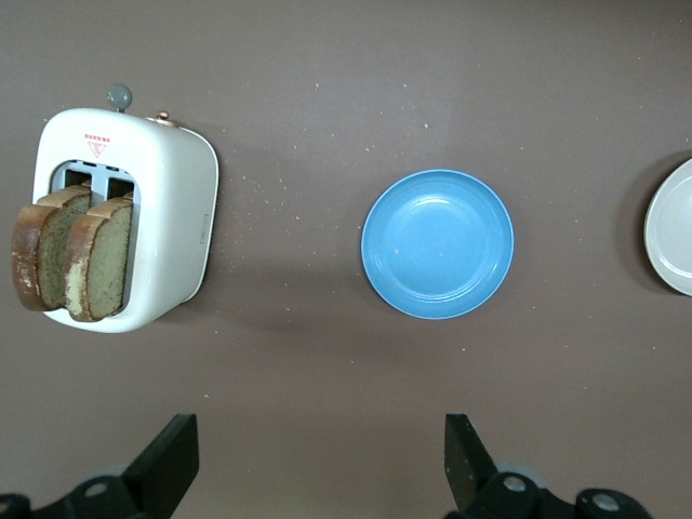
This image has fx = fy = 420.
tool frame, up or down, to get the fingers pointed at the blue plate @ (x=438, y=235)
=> Up
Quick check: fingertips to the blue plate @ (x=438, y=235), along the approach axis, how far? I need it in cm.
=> 41 cm
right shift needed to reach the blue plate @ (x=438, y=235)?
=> Yes
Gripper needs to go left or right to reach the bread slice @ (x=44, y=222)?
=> Left
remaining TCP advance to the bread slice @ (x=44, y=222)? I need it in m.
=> 0.19 m
